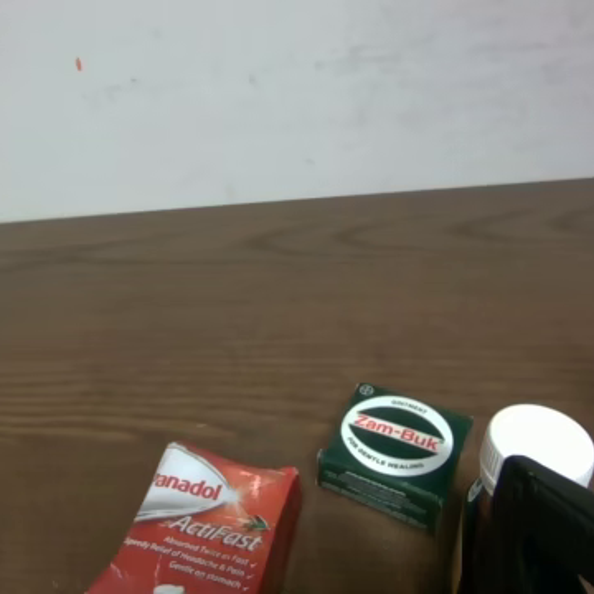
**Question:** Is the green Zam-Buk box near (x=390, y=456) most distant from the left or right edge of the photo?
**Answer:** left

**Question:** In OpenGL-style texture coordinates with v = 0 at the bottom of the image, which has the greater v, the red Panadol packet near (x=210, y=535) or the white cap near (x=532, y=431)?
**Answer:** the white cap

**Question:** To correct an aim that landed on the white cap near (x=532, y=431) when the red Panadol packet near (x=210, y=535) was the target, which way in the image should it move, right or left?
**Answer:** left

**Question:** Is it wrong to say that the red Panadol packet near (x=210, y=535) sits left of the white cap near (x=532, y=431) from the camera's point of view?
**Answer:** no

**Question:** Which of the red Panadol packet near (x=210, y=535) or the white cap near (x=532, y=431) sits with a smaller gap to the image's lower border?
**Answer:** the red Panadol packet

